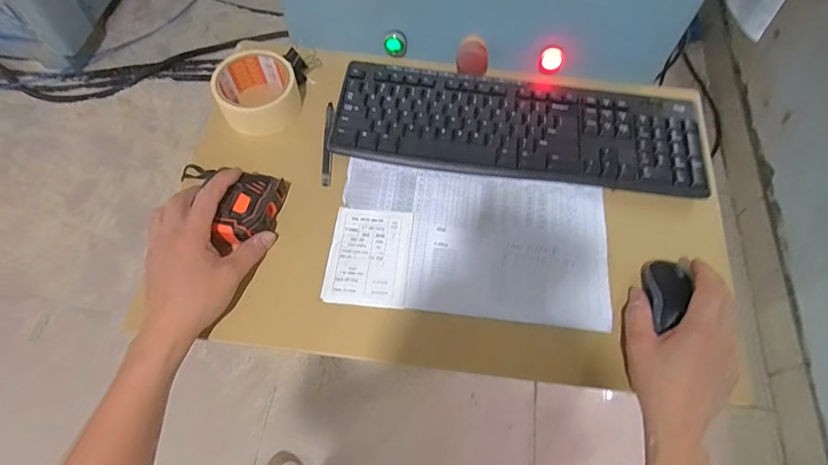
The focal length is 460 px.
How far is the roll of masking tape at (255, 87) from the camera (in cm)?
55.1
